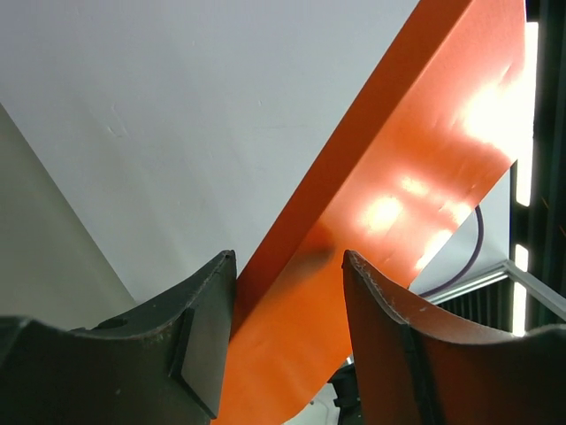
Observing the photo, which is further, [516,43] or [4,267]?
[4,267]

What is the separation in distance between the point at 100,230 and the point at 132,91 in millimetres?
278

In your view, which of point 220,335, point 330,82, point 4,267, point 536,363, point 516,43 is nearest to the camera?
point 536,363

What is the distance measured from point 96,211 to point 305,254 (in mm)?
676

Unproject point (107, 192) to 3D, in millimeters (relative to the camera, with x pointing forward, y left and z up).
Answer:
(675, 354, 40)

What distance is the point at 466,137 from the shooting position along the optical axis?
0.157 meters

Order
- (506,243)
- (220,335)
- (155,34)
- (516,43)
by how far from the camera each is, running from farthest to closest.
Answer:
(506,243) → (155,34) → (516,43) → (220,335)

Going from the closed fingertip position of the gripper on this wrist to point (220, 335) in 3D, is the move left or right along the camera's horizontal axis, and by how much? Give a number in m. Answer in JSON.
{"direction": "left", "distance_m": 0.023}

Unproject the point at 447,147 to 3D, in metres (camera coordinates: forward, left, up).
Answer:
(0.151, -0.070, 0.029)

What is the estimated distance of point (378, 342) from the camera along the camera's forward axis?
8.8 cm

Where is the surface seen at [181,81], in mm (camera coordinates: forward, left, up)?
(619, 191, 236)

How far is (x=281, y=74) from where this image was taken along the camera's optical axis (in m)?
0.646

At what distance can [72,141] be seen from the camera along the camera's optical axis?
624mm

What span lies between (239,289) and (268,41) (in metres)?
0.588

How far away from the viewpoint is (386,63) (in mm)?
121

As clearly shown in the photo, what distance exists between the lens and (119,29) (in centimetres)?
56.7

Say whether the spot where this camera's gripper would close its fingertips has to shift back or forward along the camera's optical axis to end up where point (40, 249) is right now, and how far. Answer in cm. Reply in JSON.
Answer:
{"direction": "forward", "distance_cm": 35.7}

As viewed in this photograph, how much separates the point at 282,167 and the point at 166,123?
241 millimetres

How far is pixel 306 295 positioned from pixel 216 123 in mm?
569

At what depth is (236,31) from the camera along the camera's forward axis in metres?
0.602

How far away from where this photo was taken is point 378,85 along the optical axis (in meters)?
0.120

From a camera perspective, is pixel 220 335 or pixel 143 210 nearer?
pixel 220 335

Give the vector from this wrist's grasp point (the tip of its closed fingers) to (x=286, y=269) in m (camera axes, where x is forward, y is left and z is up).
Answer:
(-0.019, 0.001, -0.002)

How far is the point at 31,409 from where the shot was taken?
1.47 inches

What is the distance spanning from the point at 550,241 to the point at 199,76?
255.9 cm

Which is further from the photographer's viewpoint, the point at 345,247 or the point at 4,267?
the point at 4,267

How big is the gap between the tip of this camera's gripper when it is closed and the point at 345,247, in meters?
0.024
